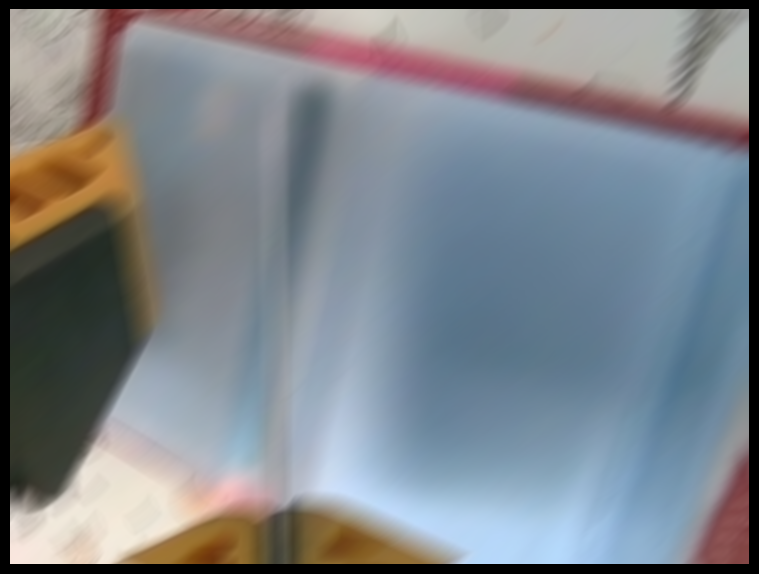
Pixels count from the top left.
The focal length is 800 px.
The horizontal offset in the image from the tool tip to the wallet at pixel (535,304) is 1.8 inches right.
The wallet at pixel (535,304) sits 5.4 inches from the camera.
